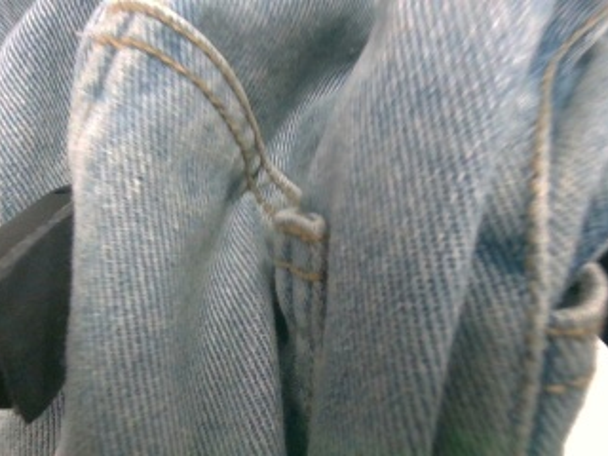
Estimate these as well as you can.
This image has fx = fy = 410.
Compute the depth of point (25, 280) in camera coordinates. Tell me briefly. The scene depth at point (25, 280) is 6.6 cm.
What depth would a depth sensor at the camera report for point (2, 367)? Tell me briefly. The picture puts point (2, 367) at a depth of 6.2 cm.
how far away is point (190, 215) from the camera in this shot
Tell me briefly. Measured from the camera, point (190, 215) is 6.1 cm away.
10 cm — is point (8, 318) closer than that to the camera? Yes.
